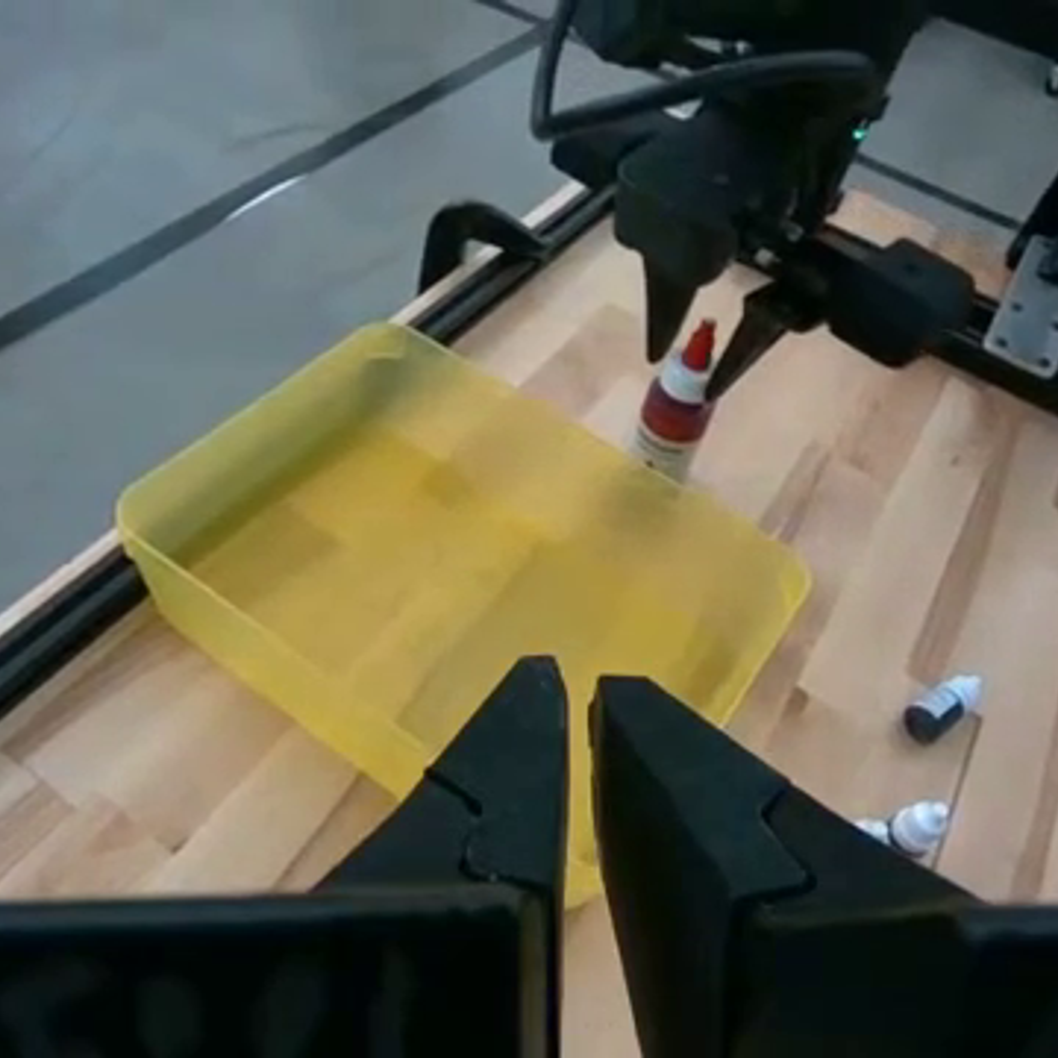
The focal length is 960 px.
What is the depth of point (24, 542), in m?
1.467
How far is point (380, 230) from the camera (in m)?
2.163
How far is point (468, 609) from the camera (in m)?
0.466
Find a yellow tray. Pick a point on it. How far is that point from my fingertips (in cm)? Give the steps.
Where the fingertips would meet: at (590, 704), depth: about 11.0 cm
Yellow tray: at (398, 533), depth: about 48.9 cm
Forward = object depth - fingertip depth = 48.9 - 11.0 = 37.9 cm
Right of the fingertips: about -6.3 cm
Down from the fingertips: about -2.2 cm
Distance = sqrt(forward^2 + right^2 + down^2) = sqrt(37.9^2 + (-6.3)^2 + (-2.2)^2) = 38.5 cm
